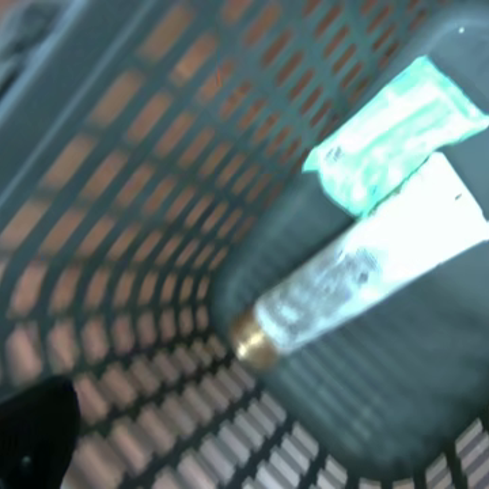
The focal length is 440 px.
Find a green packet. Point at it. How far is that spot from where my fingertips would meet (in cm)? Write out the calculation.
Where the fingertips would meet: pixel (298, 402), depth ≈ 9.5 cm
Green packet: pixel (420, 116), depth ≈ 33.5 cm
Ahead = object depth - fingertip depth = 33.5 - 9.5 = 24.0 cm
Right of the fingertips ≈ 9.0 cm
Down from the fingertips ≈ -13.3 cm
Straight-line distance = sqrt(ahead^2 + right^2 + down^2) = sqrt(24.0^2 + 9.0^2 + (-13.3)^2) = 28.9 cm
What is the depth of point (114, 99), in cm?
19.7
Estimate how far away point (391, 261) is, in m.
0.330
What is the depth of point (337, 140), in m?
0.354
